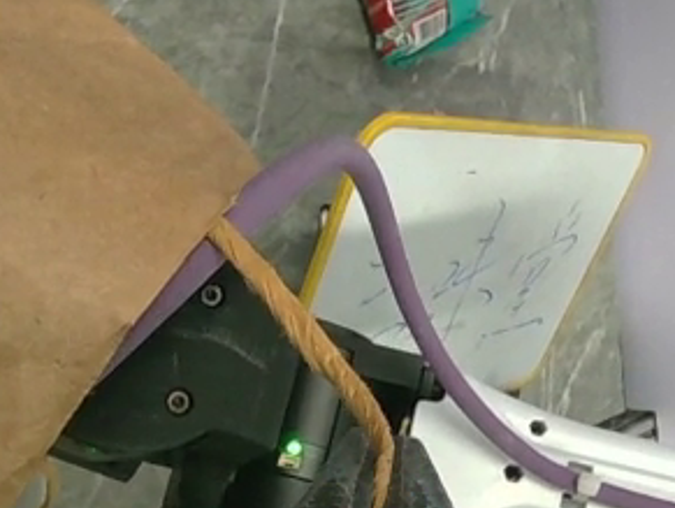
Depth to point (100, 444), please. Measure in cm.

20.3 centimetres.

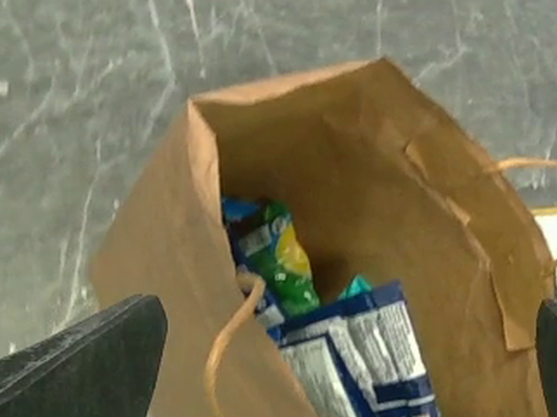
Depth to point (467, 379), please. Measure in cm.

44.4 centimetres.

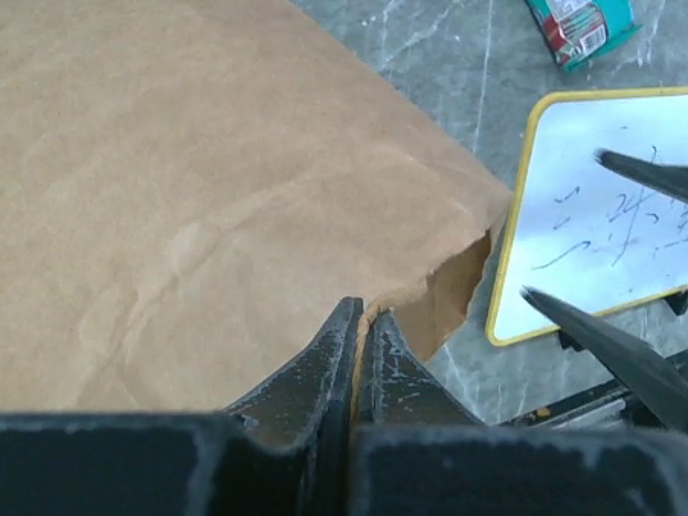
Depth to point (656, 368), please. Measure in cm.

21.7 centimetres.

